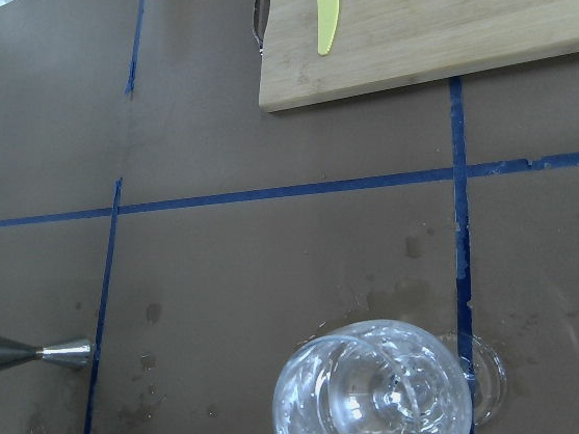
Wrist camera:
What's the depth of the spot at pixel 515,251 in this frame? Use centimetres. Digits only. 34.8
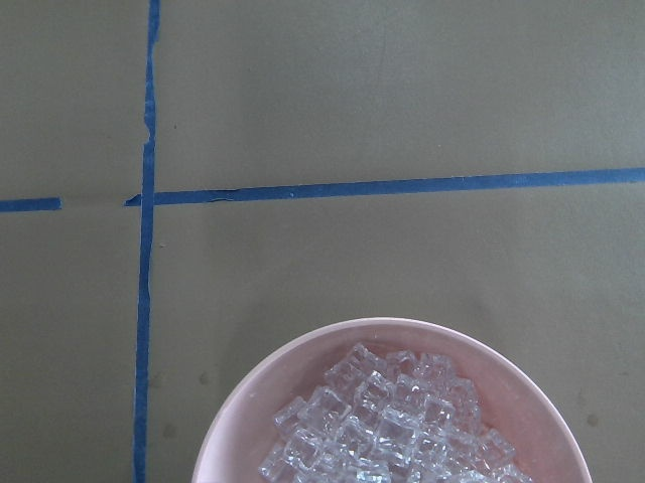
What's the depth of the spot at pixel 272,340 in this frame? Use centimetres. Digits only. 34.5
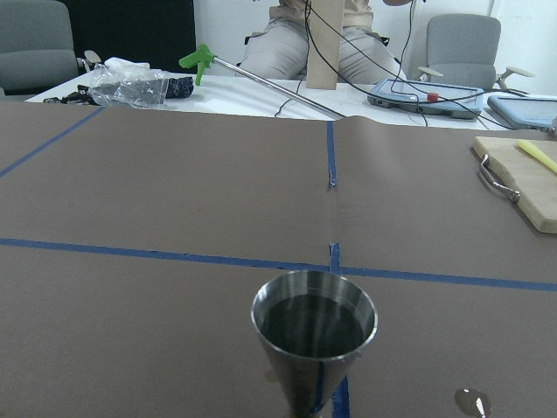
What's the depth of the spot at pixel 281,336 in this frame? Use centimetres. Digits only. 18.2
